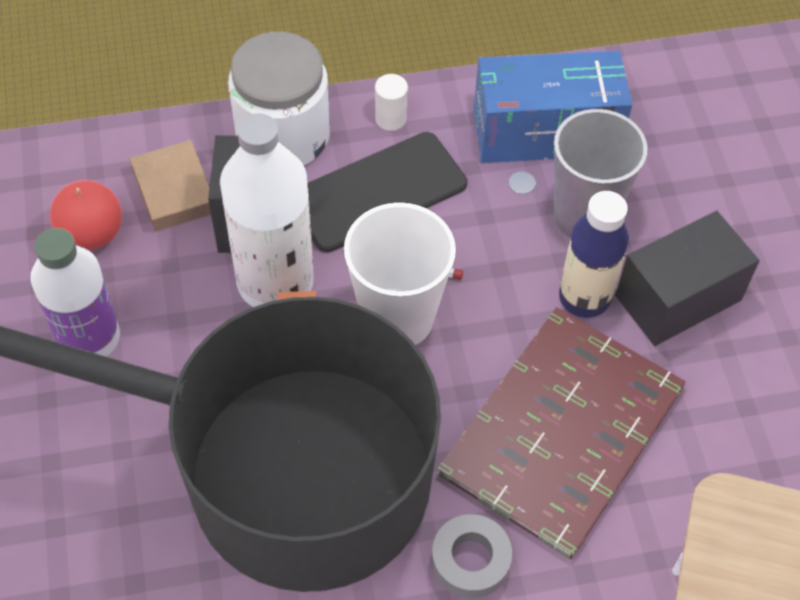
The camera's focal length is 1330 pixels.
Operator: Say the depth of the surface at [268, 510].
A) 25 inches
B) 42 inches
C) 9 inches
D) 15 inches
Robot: B)
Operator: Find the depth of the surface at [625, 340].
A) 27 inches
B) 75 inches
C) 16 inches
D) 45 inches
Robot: D)
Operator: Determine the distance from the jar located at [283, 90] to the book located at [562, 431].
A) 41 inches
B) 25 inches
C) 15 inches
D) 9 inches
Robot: C)
